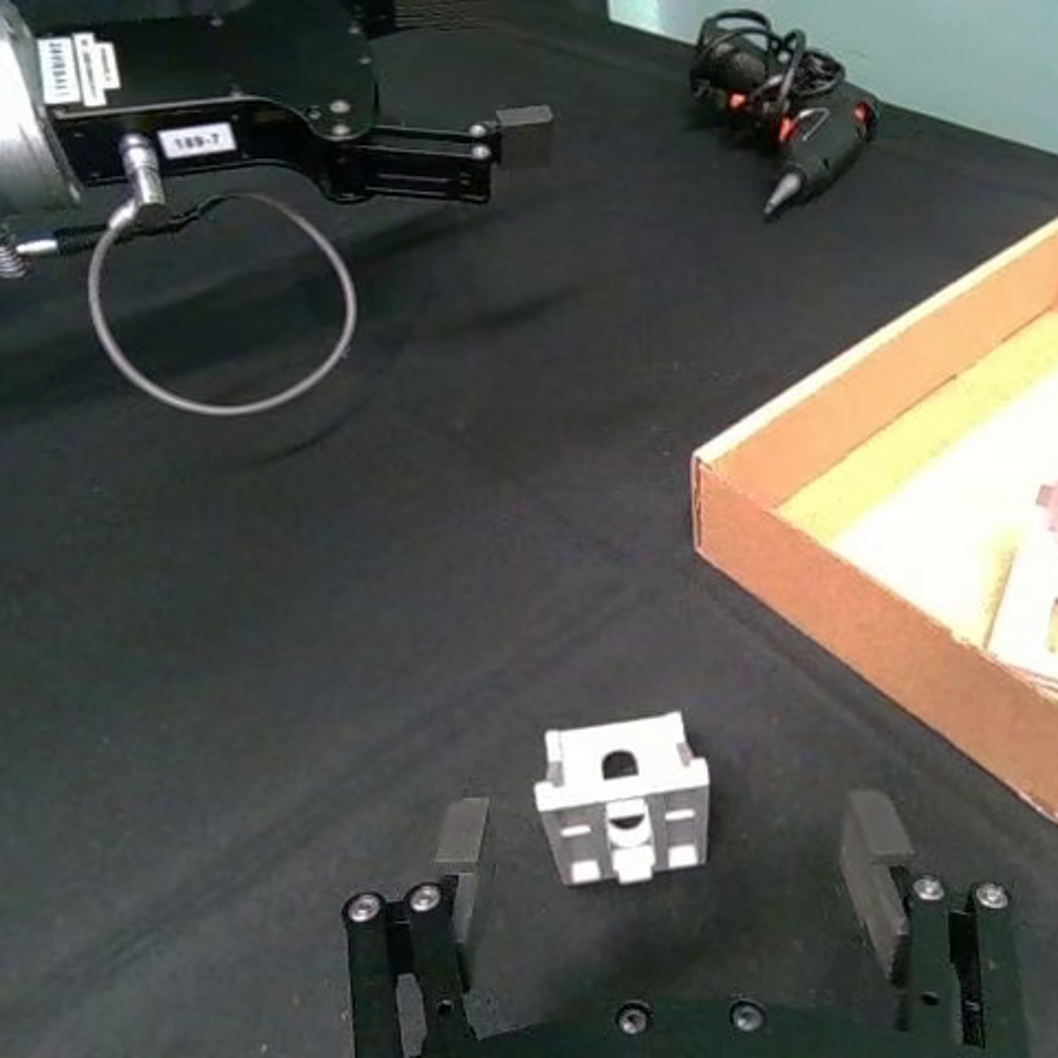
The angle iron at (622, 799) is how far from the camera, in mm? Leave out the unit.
174
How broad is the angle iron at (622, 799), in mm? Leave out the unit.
35
